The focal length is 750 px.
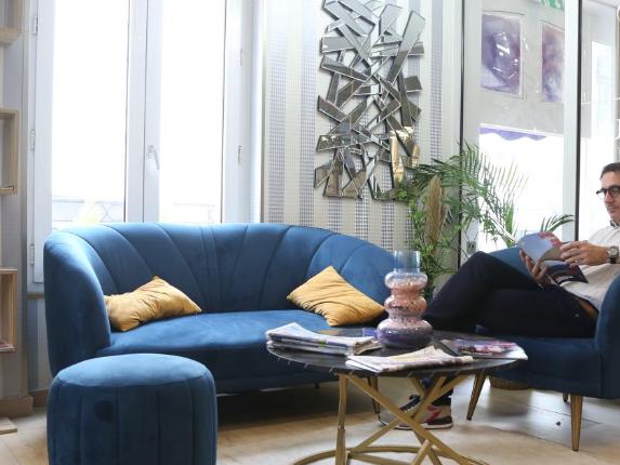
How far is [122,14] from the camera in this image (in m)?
4.21

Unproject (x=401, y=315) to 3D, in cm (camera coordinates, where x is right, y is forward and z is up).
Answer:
(30, 244, -27)

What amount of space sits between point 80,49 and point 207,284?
4.63ft

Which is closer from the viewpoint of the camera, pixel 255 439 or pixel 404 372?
pixel 404 372

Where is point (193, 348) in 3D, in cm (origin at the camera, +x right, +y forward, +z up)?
(-48, 312, -48)

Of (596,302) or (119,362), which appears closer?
(119,362)

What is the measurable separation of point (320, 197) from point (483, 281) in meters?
1.57

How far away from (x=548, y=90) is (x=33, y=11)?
291cm

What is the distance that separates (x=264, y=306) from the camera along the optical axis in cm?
409

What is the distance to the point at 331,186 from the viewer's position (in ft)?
15.2

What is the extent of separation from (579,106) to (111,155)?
8.63 feet

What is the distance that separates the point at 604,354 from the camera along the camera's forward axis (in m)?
2.90

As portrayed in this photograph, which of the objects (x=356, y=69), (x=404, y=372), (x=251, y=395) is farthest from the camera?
(x=356, y=69)

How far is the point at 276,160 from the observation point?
444 centimetres

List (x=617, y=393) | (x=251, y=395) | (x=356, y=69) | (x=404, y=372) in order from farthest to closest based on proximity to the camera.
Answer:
1. (x=356, y=69)
2. (x=251, y=395)
3. (x=617, y=393)
4. (x=404, y=372)

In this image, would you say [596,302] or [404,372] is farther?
[596,302]

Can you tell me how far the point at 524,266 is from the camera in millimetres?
3772

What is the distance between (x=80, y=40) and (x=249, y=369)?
204 centimetres

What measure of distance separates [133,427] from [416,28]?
11.9 feet

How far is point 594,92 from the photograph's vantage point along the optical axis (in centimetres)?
411

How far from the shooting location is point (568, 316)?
3.21 meters

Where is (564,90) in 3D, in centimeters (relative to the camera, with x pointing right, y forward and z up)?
(148, 428, 83)

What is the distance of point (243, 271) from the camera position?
4.10 m
